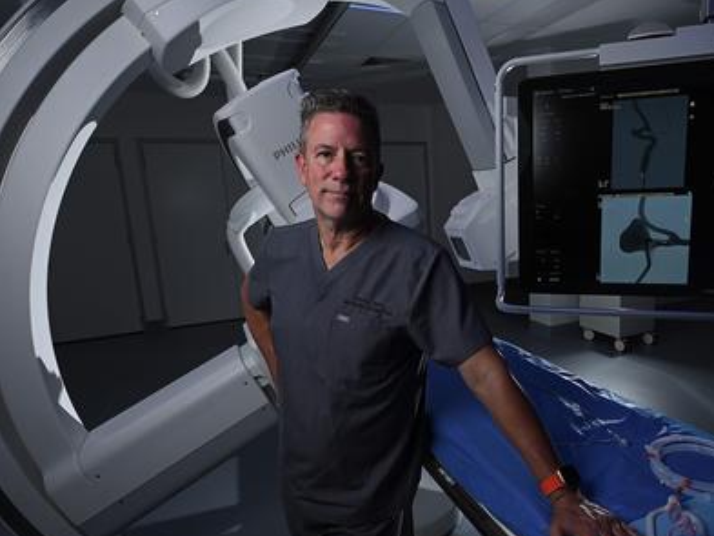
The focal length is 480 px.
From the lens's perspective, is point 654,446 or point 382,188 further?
point 382,188

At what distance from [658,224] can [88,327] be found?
6053 mm

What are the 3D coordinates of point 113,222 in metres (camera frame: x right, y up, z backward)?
(-2.55, 0.48, -5.85)

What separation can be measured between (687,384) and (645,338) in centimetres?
84

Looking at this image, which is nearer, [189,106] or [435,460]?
[435,460]

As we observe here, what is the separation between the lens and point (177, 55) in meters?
1.50

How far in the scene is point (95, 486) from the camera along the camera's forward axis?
1820 mm

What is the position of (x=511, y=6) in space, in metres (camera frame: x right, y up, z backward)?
(1.10, 1.84, -3.31)

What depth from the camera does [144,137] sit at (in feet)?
19.2

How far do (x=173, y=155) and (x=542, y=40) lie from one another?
163 inches

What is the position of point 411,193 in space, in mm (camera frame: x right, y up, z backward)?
(850, 1082, -7035)

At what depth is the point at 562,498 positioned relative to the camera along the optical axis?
0.93 meters

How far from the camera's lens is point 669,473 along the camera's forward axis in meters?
1.03

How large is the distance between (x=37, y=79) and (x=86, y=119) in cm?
16

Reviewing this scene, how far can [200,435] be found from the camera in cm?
182

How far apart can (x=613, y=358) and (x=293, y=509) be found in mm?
3440

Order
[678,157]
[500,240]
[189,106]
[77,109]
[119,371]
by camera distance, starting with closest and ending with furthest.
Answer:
1. [678,157]
2. [500,240]
3. [77,109]
4. [119,371]
5. [189,106]

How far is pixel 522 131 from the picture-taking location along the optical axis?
3.85 ft

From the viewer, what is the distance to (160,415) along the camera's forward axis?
1.83 m

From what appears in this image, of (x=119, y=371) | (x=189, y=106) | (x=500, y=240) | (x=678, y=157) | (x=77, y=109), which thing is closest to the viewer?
(x=678, y=157)

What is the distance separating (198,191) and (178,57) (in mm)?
4724

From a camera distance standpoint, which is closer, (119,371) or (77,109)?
(77,109)

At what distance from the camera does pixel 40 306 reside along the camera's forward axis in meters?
1.80
